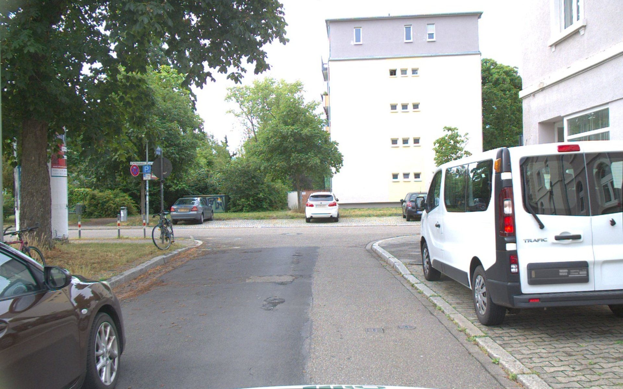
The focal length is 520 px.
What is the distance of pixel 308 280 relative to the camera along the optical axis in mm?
9566

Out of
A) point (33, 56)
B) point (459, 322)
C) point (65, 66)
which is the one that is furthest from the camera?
point (65, 66)

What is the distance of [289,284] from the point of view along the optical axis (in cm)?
920

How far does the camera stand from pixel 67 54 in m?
10.7

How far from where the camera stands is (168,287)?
31.3 feet

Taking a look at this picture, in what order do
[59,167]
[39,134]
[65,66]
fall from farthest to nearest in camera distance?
[59,167] > [39,134] > [65,66]

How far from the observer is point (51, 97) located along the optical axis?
10302 mm

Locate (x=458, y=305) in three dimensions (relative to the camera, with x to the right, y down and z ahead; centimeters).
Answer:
(199, 152, 734)

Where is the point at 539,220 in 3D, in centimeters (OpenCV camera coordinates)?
(212, 26, 499)

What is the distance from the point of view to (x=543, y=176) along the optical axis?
5.95 metres

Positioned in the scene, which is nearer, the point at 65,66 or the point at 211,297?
the point at 211,297

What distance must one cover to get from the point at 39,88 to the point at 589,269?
11540 mm

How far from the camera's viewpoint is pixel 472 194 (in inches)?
258

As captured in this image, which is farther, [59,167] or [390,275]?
[59,167]

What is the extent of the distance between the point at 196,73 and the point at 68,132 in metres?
3.59

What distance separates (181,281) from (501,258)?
257 inches

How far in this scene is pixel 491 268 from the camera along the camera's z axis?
5.78 m

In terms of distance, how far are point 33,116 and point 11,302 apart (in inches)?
380

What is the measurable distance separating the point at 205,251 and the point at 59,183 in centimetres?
478

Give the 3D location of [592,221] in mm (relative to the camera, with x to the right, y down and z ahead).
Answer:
(2819, 292, 5352)

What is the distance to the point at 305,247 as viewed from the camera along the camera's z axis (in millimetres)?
15102

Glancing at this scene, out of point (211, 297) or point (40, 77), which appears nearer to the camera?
point (211, 297)

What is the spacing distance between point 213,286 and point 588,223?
20.7ft
